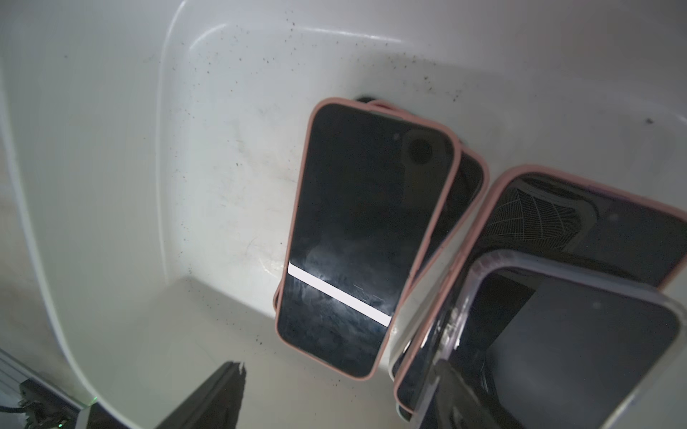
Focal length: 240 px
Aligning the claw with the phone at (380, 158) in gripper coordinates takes 1.8 cm to the right and 6.4 cm up.
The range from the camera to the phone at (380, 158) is 11.3 cm.
